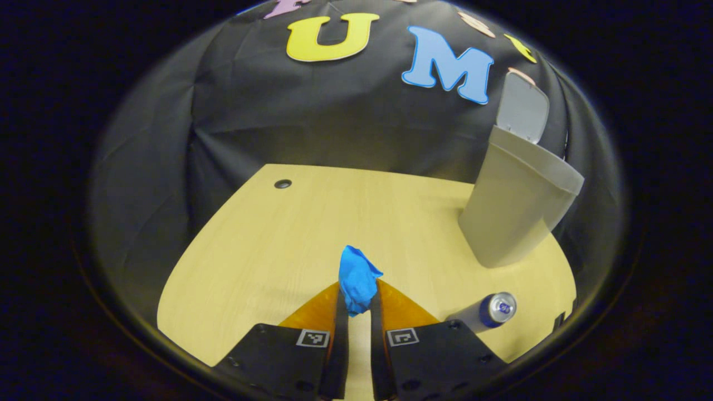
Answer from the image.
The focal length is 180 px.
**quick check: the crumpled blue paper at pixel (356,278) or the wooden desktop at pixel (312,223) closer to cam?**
the crumpled blue paper

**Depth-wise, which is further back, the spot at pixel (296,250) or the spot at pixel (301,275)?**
the spot at pixel (296,250)

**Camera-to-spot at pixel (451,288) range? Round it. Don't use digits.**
thirty-seven centimetres

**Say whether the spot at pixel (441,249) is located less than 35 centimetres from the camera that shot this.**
no

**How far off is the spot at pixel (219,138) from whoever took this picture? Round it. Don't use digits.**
sixty-one centimetres

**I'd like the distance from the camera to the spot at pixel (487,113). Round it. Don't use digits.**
forty-eight centimetres

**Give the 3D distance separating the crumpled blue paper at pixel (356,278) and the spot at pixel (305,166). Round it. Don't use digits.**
seventy-four centimetres

